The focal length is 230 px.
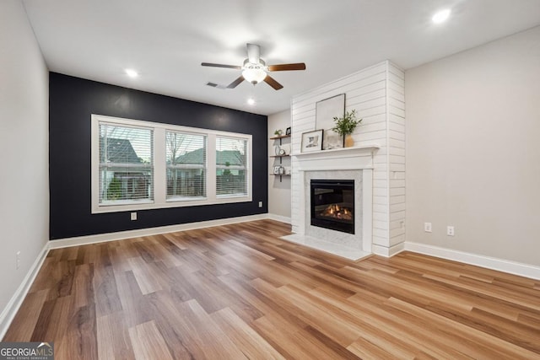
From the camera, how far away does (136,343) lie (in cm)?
157

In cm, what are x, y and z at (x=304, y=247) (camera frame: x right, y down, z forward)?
(54, 107, 372)

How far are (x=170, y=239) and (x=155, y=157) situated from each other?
162 cm

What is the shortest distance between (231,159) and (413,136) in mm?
3840

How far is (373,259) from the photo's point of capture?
3.19 metres

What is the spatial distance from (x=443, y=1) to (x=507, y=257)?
9.36ft

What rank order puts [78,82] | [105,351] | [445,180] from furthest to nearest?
[78,82], [445,180], [105,351]

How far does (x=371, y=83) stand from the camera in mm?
3475

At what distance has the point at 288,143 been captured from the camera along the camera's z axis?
570cm

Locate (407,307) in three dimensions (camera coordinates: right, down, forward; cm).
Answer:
(117, 109, 200)

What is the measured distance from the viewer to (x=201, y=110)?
519 cm

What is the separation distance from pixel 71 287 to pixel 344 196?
3684mm

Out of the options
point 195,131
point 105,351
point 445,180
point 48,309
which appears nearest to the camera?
point 105,351

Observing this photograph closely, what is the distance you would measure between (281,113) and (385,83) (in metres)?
2.95

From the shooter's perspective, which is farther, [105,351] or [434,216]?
[434,216]

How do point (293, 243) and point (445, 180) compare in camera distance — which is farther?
point (293, 243)

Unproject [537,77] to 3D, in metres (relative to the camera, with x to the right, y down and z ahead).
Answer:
(2.90, -1.12, 2.54)

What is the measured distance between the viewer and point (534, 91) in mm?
2553

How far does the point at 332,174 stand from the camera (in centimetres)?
397

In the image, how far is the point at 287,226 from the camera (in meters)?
5.29

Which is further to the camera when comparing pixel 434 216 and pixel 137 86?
pixel 137 86

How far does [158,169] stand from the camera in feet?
15.2

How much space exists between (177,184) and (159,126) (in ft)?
4.01
